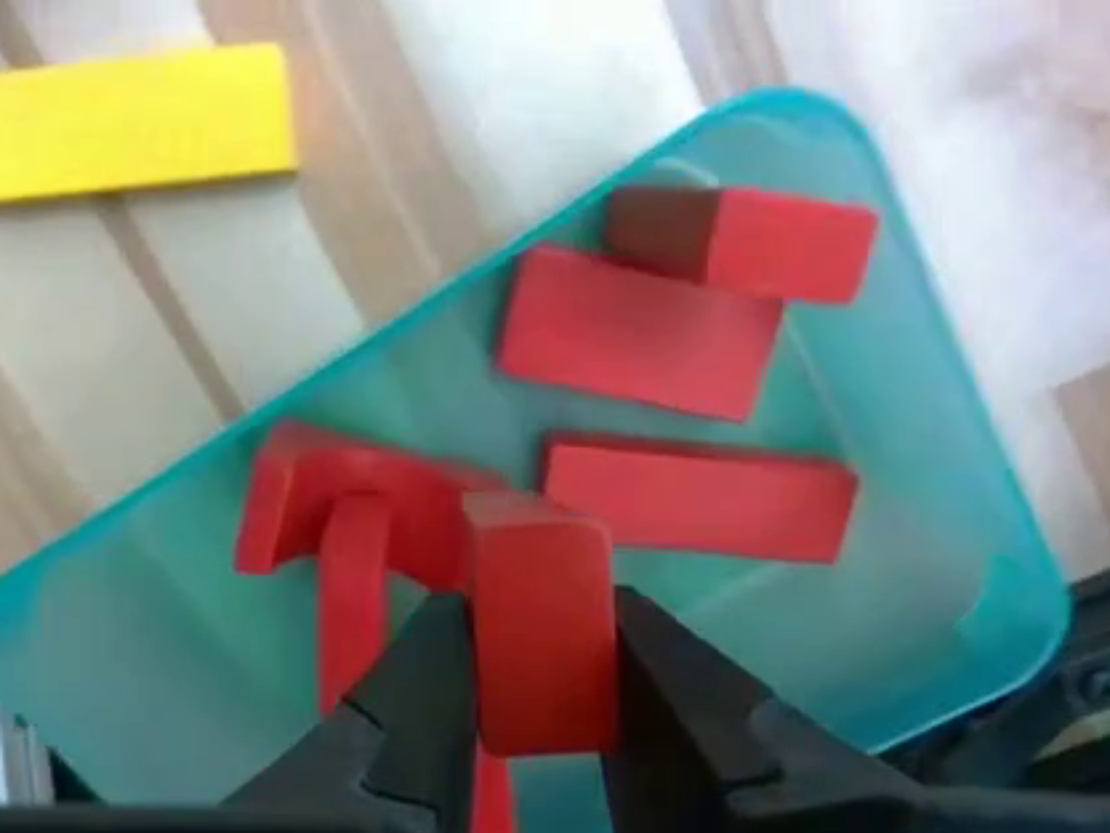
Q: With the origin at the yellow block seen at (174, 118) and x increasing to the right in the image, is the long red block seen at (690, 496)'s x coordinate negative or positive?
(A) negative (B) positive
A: (B) positive
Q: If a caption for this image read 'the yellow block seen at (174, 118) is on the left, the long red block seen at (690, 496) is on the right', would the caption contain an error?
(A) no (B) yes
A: (A) no
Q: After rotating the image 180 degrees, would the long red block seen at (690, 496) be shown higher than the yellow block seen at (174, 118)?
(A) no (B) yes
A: (B) yes
